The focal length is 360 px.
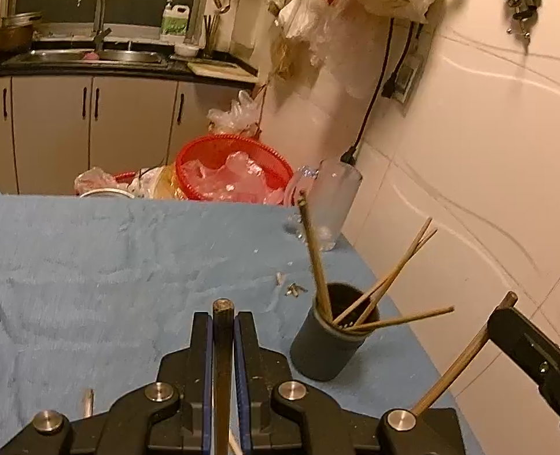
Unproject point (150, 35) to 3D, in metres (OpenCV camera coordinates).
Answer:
(-0.683, -1.087, 1.684)

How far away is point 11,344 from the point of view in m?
0.298

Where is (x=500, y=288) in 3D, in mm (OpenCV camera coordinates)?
(367, 95, 496)

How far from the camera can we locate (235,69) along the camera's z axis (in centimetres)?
151.8

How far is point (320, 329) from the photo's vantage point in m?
0.376

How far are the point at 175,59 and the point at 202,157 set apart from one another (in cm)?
81.5

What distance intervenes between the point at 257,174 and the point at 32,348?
75.5cm

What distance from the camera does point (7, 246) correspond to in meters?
0.409

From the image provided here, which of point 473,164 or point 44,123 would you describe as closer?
point 473,164

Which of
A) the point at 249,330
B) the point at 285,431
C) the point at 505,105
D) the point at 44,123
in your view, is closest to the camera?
the point at 285,431

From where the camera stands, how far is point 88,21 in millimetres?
1532

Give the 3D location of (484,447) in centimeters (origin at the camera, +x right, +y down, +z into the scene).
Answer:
(37.2, 36.4, 44.9)

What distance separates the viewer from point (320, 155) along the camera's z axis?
1.019 metres

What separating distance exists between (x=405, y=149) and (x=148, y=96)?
1.101 m

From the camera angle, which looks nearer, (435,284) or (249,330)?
(249,330)

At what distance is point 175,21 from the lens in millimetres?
1665

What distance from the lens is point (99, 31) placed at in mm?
1454

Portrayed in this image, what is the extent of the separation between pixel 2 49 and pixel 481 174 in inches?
77.15

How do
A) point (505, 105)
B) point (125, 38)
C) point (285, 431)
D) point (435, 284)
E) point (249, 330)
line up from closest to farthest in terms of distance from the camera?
point (285, 431), point (249, 330), point (505, 105), point (435, 284), point (125, 38)

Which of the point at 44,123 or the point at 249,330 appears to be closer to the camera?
the point at 249,330

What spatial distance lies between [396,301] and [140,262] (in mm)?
520

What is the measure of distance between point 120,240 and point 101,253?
42mm

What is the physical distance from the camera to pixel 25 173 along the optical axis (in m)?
1.318
